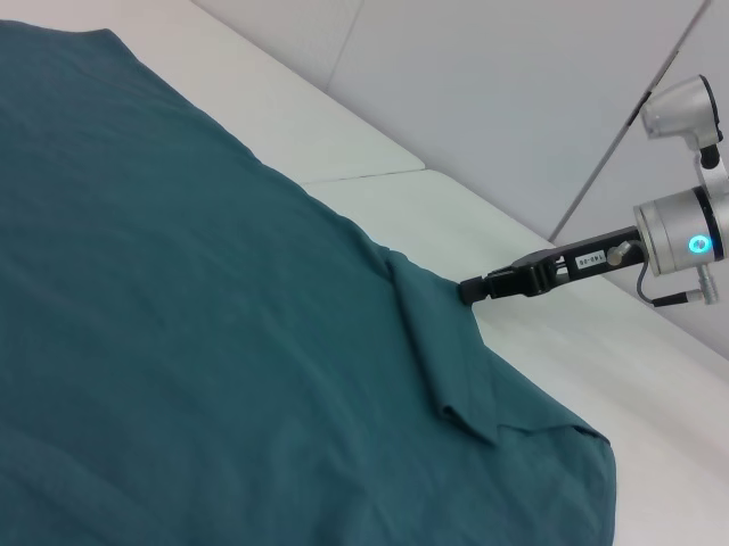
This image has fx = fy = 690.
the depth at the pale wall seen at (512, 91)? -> 0.840 meters
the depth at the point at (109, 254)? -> 0.435 meters
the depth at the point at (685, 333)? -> 0.785 meters
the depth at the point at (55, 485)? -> 0.281 meters
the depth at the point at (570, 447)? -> 0.464 meters
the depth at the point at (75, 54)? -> 0.687 meters
